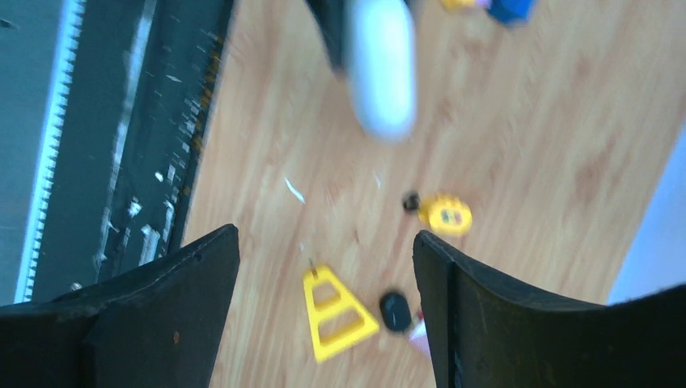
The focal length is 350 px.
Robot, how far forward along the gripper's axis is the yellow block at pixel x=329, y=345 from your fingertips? Roughly 2.2 in.
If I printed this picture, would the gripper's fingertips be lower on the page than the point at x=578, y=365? No.
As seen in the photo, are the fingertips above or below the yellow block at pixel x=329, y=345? Above.
